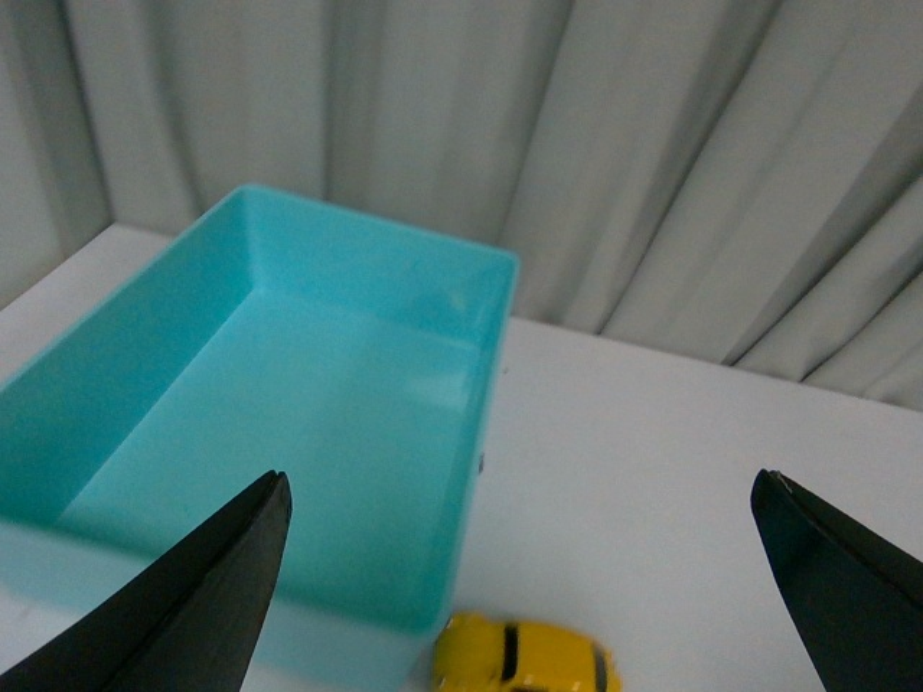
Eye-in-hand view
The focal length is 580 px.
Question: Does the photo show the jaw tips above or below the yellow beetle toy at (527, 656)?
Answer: Above

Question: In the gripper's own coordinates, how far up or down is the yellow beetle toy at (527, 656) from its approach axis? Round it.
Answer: Down by 21cm

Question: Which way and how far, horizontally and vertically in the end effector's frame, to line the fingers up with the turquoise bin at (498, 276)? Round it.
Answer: Right by 2cm, down by 11cm

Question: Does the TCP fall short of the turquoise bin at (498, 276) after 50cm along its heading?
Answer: No

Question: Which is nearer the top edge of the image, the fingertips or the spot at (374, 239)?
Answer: The spot at (374, 239)

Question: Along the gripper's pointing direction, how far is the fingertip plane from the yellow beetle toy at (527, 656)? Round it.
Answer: Around 10cm

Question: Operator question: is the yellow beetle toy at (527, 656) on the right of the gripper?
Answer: Yes

